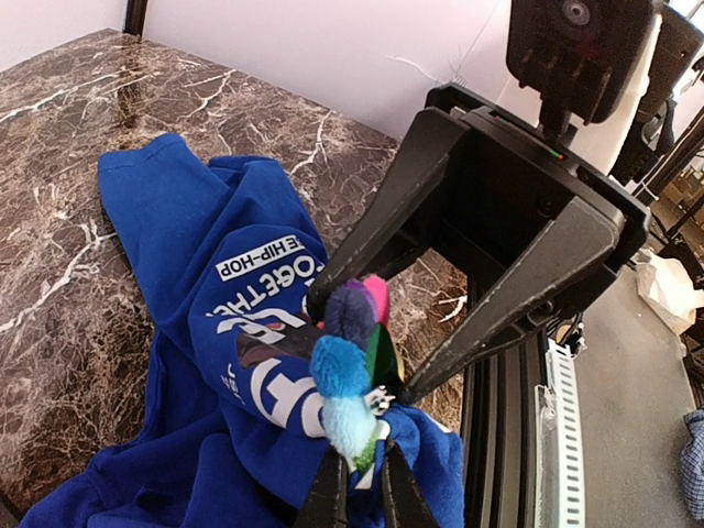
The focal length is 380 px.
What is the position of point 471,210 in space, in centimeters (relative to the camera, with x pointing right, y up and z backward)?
(5.0, 2.0, -14.4)

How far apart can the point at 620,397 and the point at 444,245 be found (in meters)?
0.410

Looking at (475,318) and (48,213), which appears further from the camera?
(48,213)

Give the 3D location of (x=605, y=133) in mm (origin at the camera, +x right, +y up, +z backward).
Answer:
(91, 45, -106)

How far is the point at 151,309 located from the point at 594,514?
16.71 inches

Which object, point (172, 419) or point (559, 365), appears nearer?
point (172, 419)

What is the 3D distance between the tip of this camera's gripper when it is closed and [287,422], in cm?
2.5

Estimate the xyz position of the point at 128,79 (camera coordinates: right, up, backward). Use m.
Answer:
(-0.301, 0.251, -0.419)

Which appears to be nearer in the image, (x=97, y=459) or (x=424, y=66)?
(x=97, y=459)

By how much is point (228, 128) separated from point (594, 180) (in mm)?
406

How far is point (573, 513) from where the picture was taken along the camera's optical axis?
24.8 cm

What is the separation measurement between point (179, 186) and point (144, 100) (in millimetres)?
226

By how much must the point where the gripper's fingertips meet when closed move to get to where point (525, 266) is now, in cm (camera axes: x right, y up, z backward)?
(4.7, 5.3, -0.6)

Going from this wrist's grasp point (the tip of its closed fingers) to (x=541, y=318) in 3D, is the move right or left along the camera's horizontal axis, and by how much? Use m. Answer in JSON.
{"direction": "right", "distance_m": 0.072}

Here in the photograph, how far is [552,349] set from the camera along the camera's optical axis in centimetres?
38.1

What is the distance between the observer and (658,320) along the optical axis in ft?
1.800

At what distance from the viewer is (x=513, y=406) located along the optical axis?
0.310 meters

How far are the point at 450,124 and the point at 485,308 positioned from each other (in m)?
0.063

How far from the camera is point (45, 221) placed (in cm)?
24.8

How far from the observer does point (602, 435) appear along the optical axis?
1.053 feet

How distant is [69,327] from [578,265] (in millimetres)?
285

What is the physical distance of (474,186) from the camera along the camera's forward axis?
0.134m

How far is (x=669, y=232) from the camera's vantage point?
3.262 metres

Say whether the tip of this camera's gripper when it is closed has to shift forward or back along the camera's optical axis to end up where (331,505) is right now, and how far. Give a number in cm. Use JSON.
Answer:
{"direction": "back", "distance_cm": 2.7}

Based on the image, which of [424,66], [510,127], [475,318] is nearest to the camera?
[475,318]

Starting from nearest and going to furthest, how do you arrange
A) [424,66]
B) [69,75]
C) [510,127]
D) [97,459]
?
[510,127], [97,459], [69,75], [424,66]

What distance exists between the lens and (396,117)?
586 mm
